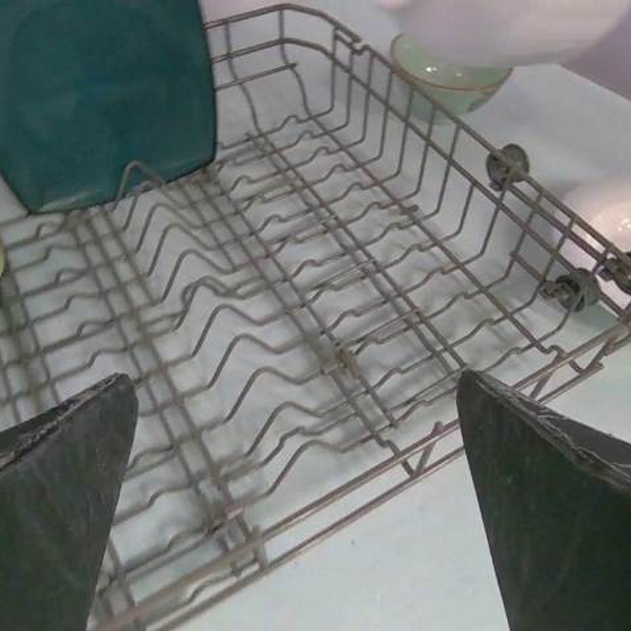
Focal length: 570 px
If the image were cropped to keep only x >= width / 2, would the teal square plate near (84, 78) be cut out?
yes
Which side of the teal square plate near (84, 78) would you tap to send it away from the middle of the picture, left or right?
right
